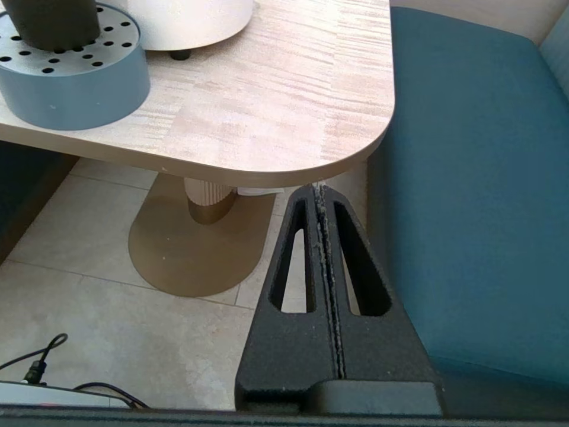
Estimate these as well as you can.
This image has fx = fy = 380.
distance from camera to the surface at (358, 66)? Spell it out. -> Thirty-nine centimetres.
How far are the cup at (52, 21) and the surface at (473, 365) from each other? Spell it out. -> Sixty-four centimetres.
From the camera, how far is the tray at (73, 88)? Spell it out. -> Twenty-seven centimetres.
Estimate how far from the lens the cup at (52, 21) is. Spell it out. -> Twenty-seven centimetres.
Of the surface at (155, 91) and the surface at (33, 292), which one is farther from the camera? -> The surface at (33, 292).
What's the range from the camera to the surface at (473, 365)? Spell it out. -> Fifty-five centimetres.
Could you estimate how much farther the surface at (247, 307) is from the camera than the surface at (253, 59)? Spell it out. -> Sixty-one centimetres.
Please estimate how far the surface at (33, 292) lies from the tray at (73, 88). Spell it out. -> Eighty-nine centimetres.
